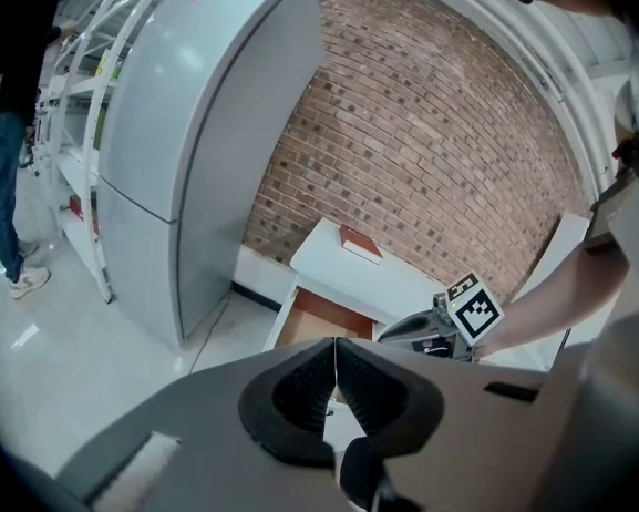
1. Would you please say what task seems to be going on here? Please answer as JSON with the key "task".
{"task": "opening or closing a drawer with a hand-held gripper"}
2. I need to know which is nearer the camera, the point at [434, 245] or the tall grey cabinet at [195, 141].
The tall grey cabinet at [195, 141]
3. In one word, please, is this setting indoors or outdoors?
Indoors
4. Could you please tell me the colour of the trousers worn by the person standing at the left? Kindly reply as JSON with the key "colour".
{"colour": "blue"}
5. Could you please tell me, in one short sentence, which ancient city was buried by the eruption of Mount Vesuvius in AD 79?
Pompeii was buried by the eruption of Mount Vesuvius in AD 79.
